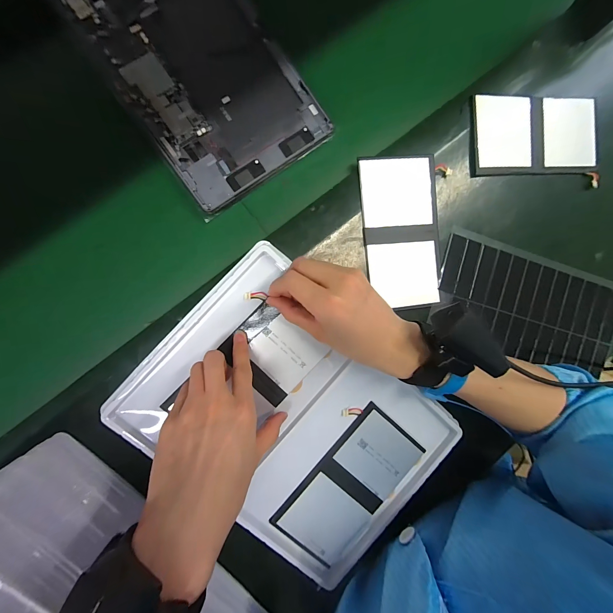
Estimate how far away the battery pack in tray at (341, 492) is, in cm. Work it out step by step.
Opposite edges: (399, 426), (297, 545)
Physical span ≈ 18.2 cm
Span in the image = √((399 − 297)² + (545 − 426)²) = 157 px
Focal length ≈ 280 px
Depth = focal length × physical span ÷ span in the image = 280 × 18.2 ÷ 157 = 32.5 cm
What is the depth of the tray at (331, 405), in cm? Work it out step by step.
Opposite edges: (175, 326), (394, 518)
Physical span ≈ 32.2 cm
Span in the image = √((394 − 175)² + (518 − 326)²) = 291 px
Depth = focal length × physical span ÷ span in the image = 280 × 32.2 ÷ 291 = 31.0 cm
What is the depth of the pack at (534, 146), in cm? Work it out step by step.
Opposite edges: (470, 140), (597, 140)
Physical span ≈ 15.6 cm
Span in the image = 597 − 470 = 127 px
Depth = focal length × physical span ÷ span in the image = 280 × 15.6 ÷ 127 = 34.4 cm
